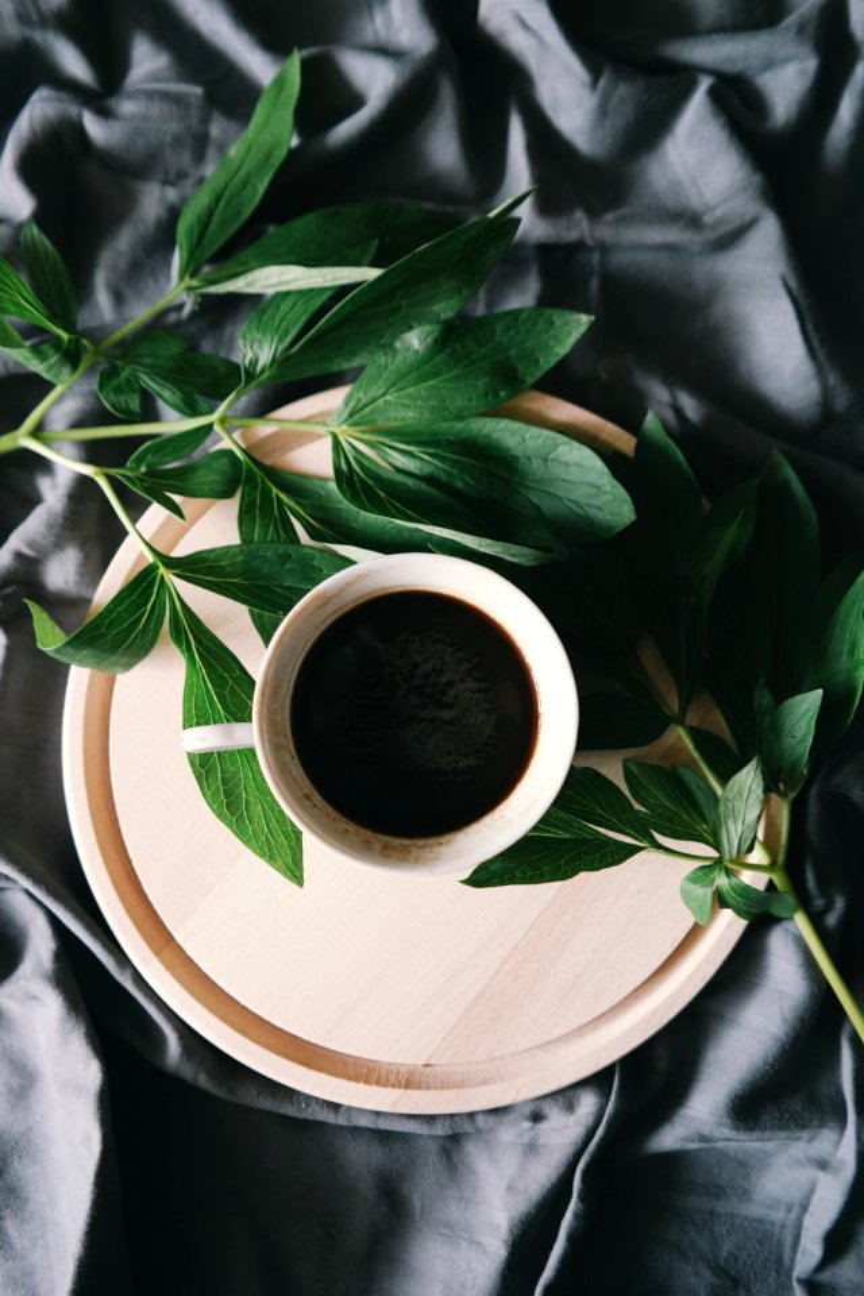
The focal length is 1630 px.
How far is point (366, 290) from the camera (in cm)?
45.3
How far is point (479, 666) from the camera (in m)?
0.464
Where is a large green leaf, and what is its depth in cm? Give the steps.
Position in the image: (351, 521)
Endpoints: (240, 497), (548, 559)
Apparent span = sqrt((548 - 240)^2 + (559 - 497)^2) = 314 px
Real span ≈ 9.1 cm
Distance = focal length * real span / apparent span = 1630 * 9.1 / 314 = 47.2 cm
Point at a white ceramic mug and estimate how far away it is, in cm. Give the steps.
Position in the image: (288, 670)
Endpoints: (182, 735), (577, 699)
Apparent span = sqrt((577 - 182)^2 + (735 - 699)^2) = 397 px
Real span ≈ 10.8 cm
Distance = focal length * real span / apparent span = 1630 * 10.8 / 397 = 44.3 cm
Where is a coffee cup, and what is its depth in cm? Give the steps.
Position in the image: (412, 713)
Endpoints: (182, 735), (577, 699)
Apparent span = sqrt((577 - 182)^2 + (735 - 699)^2) = 397 px
Real span ≈ 11.2 cm
Distance = focal length * real span / apparent span = 1630 * 11.2 / 397 = 46.0 cm
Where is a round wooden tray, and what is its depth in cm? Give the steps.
Position in the image: (355, 926)
Endpoints: (69, 694), (598, 1067)
Apparent span = sqrt((598 - 69)^2 + (1067 - 694)^2) = 647 px
Real span ≈ 19.3 cm
Distance = focal length * real span / apparent span = 1630 * 19.3 / 647 = 48.6 cm
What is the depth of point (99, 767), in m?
0.495
